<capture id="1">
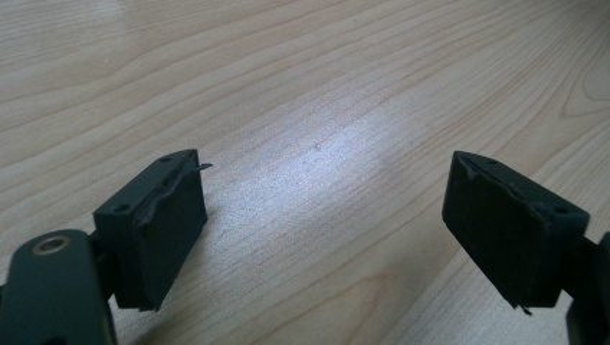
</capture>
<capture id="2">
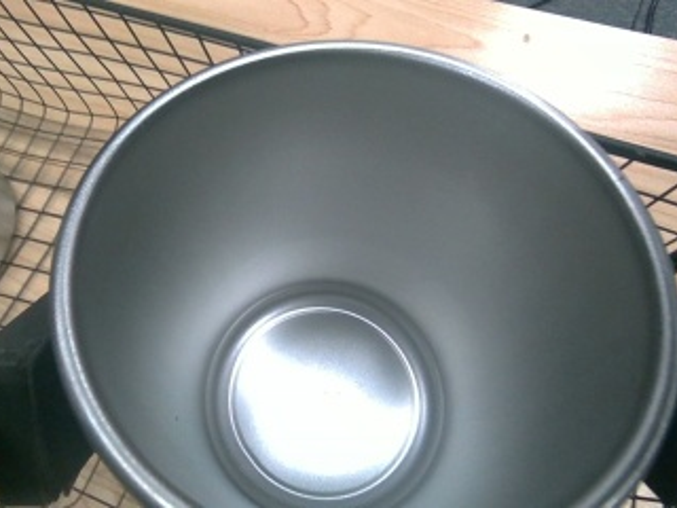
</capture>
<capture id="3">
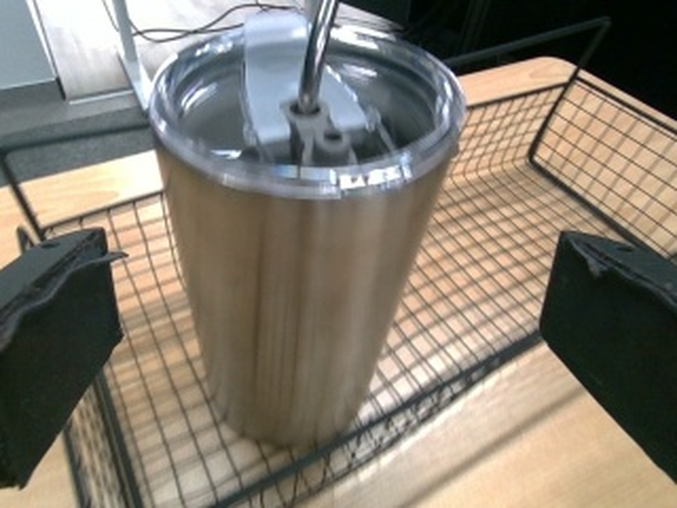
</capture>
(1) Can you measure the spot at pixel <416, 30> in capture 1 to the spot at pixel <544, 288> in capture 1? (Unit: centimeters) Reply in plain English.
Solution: Close to 15 cm.
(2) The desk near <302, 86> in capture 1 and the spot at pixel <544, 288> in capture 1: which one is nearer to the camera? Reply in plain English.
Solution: The spot at pixel <544, 288> in capture 1 is the nearer one.
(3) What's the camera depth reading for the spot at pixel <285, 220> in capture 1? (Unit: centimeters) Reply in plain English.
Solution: 11 cm or so.
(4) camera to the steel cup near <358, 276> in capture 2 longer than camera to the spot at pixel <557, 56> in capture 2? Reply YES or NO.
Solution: NO.
